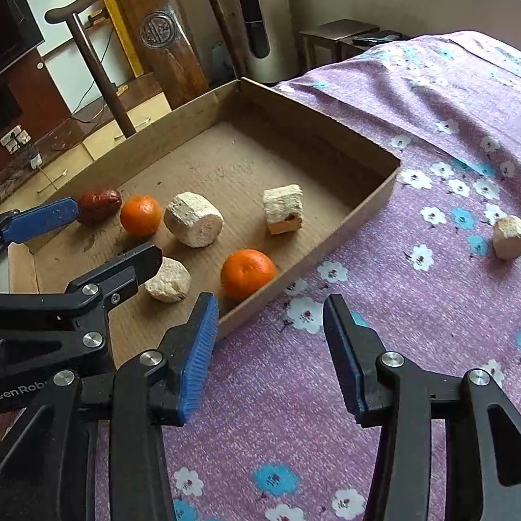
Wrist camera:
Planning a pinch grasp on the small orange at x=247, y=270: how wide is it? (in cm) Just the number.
3.2
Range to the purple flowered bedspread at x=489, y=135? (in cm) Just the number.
23.2
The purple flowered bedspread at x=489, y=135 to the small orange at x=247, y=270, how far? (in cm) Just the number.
26.6
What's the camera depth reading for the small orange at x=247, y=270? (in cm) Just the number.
17.5
